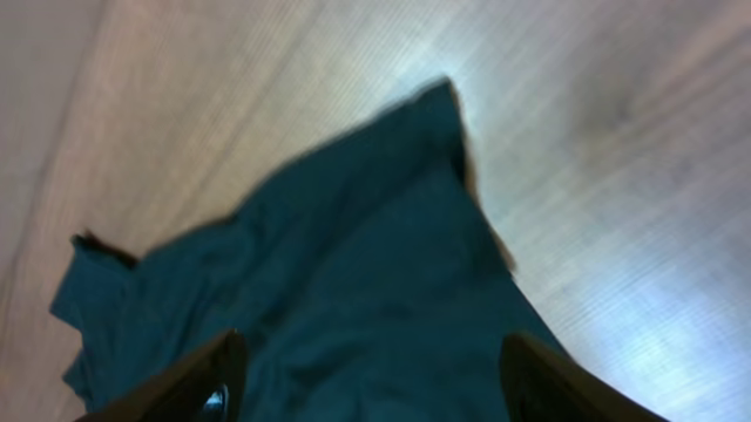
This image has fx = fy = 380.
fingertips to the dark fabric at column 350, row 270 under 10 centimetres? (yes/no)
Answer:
No.
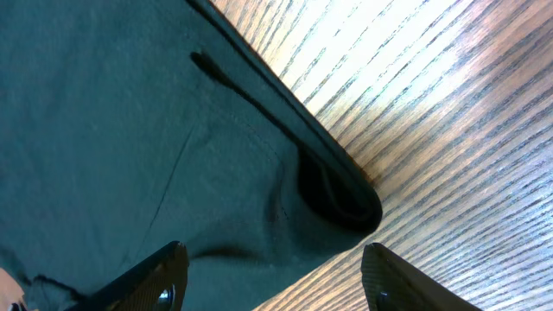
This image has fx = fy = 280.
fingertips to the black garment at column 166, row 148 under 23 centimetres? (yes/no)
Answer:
Yes.
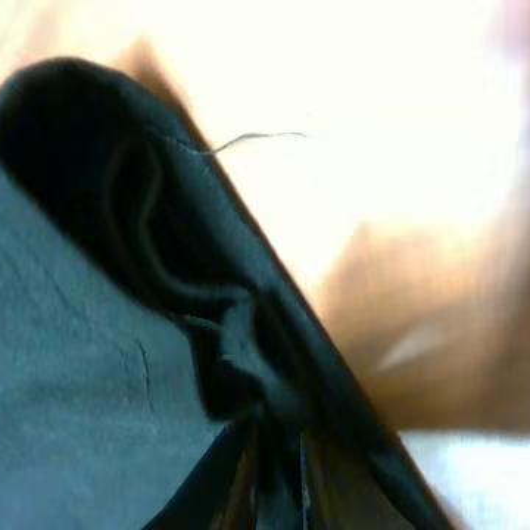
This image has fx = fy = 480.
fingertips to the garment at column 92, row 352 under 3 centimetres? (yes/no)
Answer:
No.
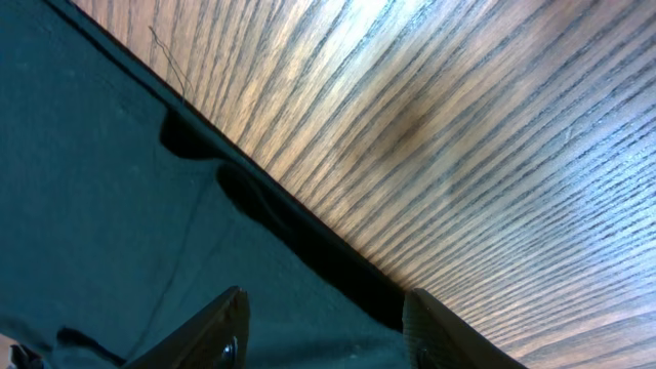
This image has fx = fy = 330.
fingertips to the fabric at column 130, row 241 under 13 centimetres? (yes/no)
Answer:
No.
